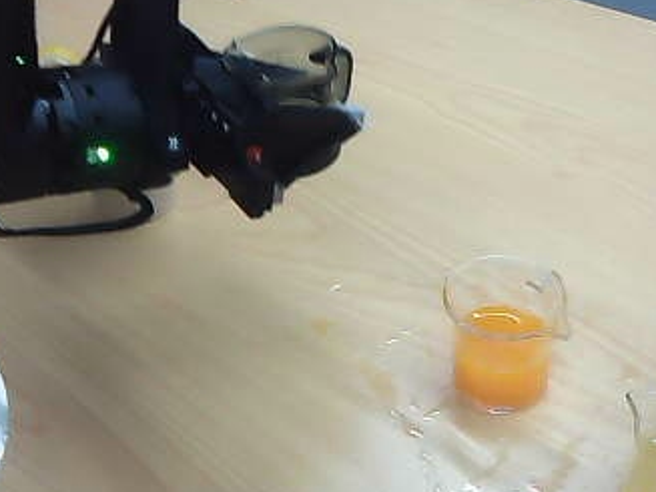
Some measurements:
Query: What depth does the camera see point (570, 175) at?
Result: Around 61.1 centimeters.
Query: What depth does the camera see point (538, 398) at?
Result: Around 46.9 centimeters.
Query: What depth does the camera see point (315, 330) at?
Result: Around 52.4 centimeters.
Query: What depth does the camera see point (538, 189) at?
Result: Around 60.2 centimeters.
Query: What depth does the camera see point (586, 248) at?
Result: Around 55.6 centimeters.
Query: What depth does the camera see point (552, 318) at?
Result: Around 48.1 centimeters.
